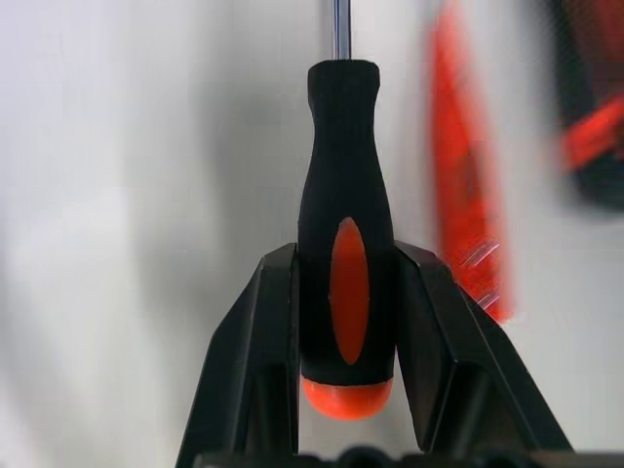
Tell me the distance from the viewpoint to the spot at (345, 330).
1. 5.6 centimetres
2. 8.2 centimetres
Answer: 2.
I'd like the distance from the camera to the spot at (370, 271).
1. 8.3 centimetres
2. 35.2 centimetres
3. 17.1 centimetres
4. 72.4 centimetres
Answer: 1.
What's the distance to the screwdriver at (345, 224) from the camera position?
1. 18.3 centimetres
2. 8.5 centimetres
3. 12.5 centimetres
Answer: 2.
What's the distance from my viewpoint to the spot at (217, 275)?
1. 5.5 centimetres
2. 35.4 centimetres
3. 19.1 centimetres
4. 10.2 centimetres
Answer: 4.
